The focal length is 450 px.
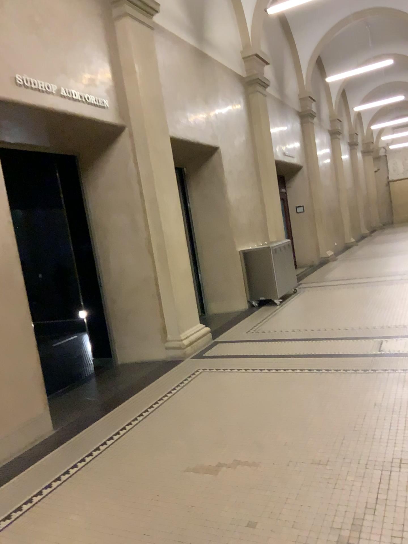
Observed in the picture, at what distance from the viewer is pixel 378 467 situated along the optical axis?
8.11 ft

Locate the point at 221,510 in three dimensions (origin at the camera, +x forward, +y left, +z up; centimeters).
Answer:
(232, -9, -125)

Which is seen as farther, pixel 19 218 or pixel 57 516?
pixel 19 218

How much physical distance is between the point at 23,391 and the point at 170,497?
1.61 meters

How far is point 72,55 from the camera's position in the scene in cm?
446

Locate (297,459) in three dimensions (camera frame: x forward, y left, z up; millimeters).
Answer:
(2688, -561, -1145)

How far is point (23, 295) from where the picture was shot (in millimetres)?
3598

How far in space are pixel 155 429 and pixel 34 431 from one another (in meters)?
0.97

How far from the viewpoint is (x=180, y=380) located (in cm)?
446

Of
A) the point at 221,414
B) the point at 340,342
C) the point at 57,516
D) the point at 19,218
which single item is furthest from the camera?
the point at 340,342

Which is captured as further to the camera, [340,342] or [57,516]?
[340,342]

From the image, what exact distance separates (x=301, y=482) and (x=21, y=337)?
2.31m

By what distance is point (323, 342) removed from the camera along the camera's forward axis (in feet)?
15.8

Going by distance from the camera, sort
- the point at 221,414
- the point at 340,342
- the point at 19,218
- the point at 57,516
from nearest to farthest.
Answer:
1. the point at 57,516
2. the point at 221,414
3. the point at 19,218
4. the point at 340,342

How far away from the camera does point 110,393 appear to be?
4.42 meters

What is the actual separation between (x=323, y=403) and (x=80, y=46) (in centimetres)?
410

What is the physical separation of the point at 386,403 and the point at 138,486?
181cm

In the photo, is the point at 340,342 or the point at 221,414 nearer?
the point at 221,414

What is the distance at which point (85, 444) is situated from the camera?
3355mm

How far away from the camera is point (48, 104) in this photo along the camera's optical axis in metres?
4.05

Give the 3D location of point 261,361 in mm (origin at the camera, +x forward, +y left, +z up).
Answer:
(4668, -602, -981)

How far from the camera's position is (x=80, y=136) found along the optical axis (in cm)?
481

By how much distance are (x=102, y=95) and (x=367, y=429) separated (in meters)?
4.07
